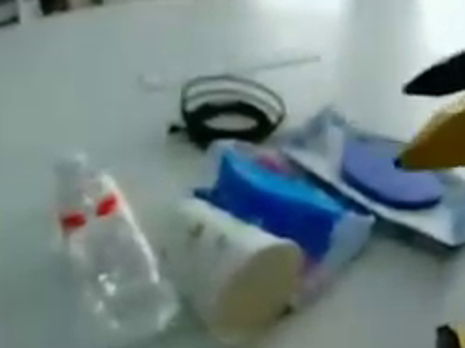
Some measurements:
Q1. Need depth of the paper cup at x=234, y=271 from the camera.
A1. It's 0.201 m away.

Q2. Give me the longest visible dimension of the paper cup at x=234, y=271.
A2. Best guess, 0.088 m.

Q3. I'm wondering whether the paper cup at x=234, y=271 is less wide than 0.1 m. Write 1 for yes and 0 for no.
A3. 1

